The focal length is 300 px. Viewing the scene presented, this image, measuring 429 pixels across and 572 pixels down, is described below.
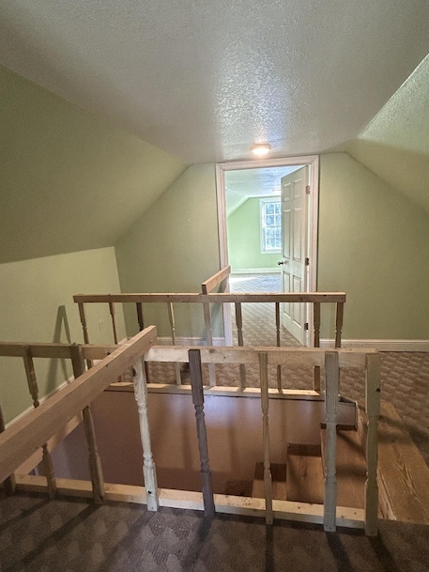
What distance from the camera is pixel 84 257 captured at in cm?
327

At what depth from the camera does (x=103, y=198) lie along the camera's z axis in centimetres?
265

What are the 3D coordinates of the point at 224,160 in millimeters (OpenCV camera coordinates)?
(121, -1320, 3270)

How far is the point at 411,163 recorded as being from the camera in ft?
7.52

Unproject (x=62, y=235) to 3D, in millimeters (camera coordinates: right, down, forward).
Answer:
(-1297, -423, 2667)

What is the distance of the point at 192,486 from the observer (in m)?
2.04

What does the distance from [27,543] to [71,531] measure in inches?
7.0

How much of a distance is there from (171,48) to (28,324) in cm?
227

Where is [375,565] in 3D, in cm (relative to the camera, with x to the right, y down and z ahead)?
(62, 107, 106)

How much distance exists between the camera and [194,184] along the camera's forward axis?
345 centimetres

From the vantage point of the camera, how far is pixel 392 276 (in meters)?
3.17

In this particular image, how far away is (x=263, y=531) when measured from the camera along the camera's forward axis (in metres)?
1.23

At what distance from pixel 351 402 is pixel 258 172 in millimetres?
3334

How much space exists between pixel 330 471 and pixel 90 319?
8.95 ft

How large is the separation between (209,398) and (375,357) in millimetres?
1671

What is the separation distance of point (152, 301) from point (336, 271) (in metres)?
2.02

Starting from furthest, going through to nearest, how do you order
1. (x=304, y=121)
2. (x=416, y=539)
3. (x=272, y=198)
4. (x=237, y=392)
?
(x=272, y=198)
(x=237, y=392)
(x=304, y=121)
(x=416, y=539)

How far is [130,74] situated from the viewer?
1344 millimetres

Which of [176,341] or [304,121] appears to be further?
[176,341]

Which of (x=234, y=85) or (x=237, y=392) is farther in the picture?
(x=237, y=392)

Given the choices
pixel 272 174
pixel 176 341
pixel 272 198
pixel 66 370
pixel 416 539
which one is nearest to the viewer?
pixel 416 539

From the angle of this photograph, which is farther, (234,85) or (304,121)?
(304,121)

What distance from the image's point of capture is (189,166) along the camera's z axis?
135 inches
